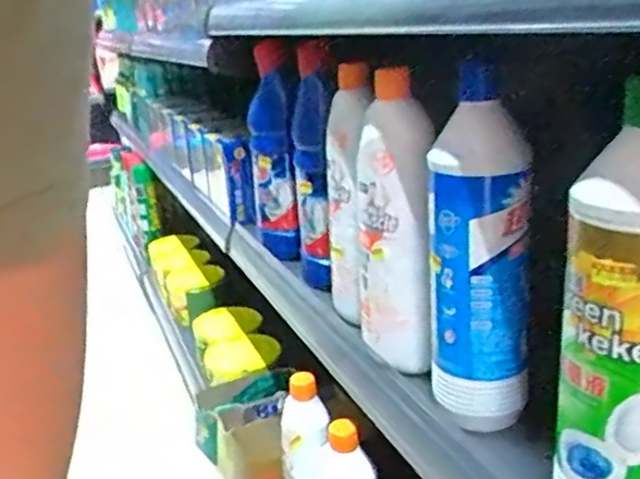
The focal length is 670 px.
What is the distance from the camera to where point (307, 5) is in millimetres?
700

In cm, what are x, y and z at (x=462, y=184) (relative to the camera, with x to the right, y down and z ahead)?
(9.7, -3.7, 45.8)

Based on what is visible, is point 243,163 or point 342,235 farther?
point 243,163

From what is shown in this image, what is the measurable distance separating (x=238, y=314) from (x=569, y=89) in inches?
41.20

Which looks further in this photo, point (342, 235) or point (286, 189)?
point (286, 189)

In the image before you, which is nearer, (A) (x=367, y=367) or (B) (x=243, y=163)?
(A) (x=367, y=367)

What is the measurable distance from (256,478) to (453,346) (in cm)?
51.5

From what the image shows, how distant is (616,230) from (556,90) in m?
0.086

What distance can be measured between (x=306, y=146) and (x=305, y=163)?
2.1cm

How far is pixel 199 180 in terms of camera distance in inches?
48.36

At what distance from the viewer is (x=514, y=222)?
44.7 centimetres

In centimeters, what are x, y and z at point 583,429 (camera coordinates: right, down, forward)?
(14.2, 10.2, 36.4)

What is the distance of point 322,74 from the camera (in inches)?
27.24

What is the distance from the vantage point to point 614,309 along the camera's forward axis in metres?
0.331

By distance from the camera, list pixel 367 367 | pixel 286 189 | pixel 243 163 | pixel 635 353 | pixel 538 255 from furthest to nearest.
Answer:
pixel 243 163 → pixel 286 189 → pixel 367 367 → pixel 538 255 → pixel 635 353

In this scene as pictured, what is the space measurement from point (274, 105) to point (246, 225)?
23.7 centimetres

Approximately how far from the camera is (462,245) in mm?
462

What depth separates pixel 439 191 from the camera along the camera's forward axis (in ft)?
1.550

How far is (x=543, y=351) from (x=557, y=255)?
6.6cm

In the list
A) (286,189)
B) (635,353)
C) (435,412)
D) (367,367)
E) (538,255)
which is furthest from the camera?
(286,189)

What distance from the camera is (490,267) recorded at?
0.482 m

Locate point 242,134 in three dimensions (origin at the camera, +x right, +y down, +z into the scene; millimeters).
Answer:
(-117, -157, 1010)

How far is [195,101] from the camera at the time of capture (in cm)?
114.9
